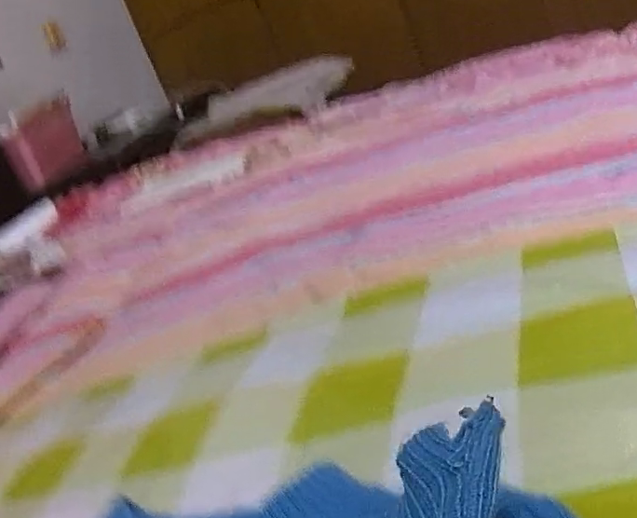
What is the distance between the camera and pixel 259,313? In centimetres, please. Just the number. 49.6
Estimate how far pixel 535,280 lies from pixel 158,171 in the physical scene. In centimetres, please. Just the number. 98.5
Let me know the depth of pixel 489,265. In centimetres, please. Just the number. 39.8
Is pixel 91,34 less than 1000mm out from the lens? No
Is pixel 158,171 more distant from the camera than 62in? No
